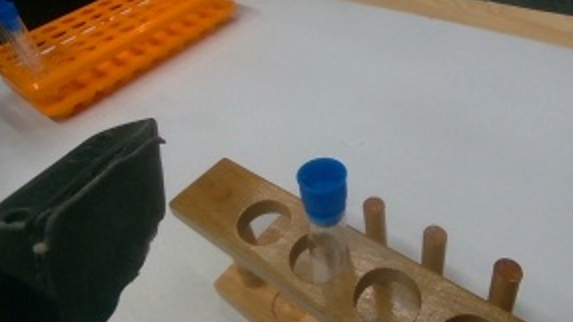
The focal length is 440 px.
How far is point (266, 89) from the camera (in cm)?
40.5
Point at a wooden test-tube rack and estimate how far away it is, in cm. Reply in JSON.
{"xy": [392, 307], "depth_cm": 16.2}
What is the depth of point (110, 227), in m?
0.068
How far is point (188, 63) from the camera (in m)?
0.462
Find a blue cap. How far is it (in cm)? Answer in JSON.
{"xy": [320, 177], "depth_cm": 14.1}
